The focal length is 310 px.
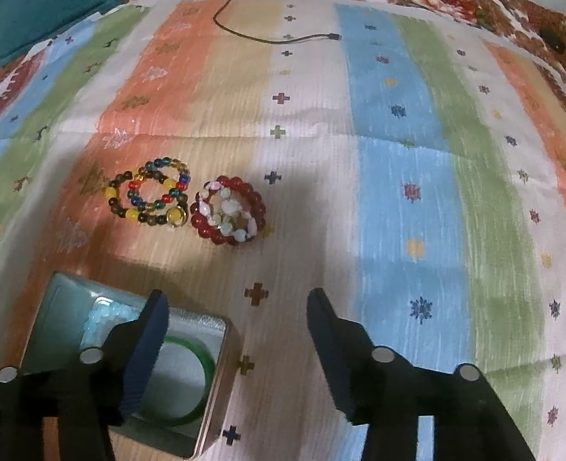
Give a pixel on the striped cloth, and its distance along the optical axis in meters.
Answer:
[392,147], 0.304 meters

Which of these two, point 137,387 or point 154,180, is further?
point 154,180

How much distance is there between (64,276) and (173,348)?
0.099 meters

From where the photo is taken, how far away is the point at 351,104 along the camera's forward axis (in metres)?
0.335

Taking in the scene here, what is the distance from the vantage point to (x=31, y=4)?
1.379ft

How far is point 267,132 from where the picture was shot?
0.314m

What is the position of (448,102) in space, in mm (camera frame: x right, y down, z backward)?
(233, -171, -351)

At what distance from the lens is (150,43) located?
1.330 feet

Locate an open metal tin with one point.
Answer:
(216,401)

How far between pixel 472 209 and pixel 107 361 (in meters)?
0.331

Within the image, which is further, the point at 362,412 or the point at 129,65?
the point at 129,65

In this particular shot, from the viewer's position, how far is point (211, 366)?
8.12 inches

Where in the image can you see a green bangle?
(206, 371)

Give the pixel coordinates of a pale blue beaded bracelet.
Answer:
(105, 319)

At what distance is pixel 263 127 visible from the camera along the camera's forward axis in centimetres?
31.6

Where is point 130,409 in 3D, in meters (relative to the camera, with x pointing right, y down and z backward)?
(-0.038, 0.048, -0.063)

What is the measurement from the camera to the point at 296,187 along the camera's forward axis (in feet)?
0.930

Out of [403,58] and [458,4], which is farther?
[458,4]

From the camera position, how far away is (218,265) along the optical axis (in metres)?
0.251

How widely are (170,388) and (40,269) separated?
17.5cm

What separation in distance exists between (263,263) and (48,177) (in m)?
0.280
